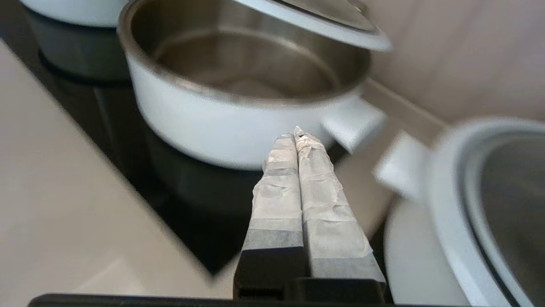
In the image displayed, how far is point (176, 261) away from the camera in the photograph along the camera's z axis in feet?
0.797

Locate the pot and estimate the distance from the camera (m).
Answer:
(213, 123), 0.274 m

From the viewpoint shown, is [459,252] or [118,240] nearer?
[459,252]

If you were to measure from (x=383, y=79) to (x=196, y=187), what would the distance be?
0.383 meters

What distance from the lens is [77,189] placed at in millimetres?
274

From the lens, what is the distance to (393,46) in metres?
0.456

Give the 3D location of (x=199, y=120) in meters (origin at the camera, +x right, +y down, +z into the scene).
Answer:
(-0.075, -0.034, 0.274)

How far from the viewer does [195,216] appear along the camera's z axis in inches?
10.78

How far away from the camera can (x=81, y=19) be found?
0.474 m

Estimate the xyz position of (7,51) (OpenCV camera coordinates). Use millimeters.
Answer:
(-399, -154, 404)

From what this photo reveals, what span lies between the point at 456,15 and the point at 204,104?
377 mm

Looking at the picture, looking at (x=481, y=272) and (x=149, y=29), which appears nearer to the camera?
(x=481, y=272)

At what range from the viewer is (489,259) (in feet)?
0.579

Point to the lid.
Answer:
(315, 21)

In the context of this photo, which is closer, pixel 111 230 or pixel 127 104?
pixel 111 230

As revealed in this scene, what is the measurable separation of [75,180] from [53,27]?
356mm

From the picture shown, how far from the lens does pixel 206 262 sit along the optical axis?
0.245 metres

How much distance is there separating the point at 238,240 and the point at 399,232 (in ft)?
0.498

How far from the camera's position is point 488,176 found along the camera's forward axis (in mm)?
246
